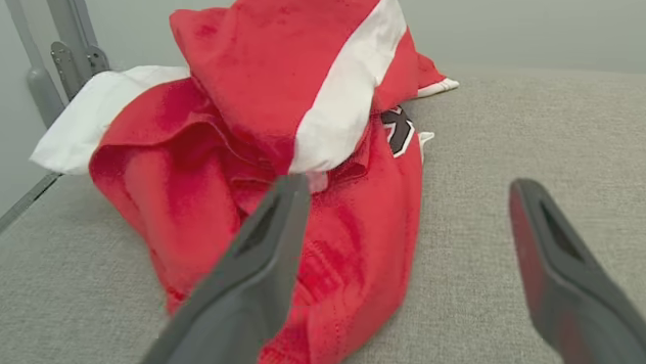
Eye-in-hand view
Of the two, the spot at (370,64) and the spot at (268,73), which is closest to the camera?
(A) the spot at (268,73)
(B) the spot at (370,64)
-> A
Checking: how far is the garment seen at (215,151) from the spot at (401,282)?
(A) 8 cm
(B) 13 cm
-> B
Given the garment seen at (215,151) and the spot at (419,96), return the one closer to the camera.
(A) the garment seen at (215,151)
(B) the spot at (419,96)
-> A
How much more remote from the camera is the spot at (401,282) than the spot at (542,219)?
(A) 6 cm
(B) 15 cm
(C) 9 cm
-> B
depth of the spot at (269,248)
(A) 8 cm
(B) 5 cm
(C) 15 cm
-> A
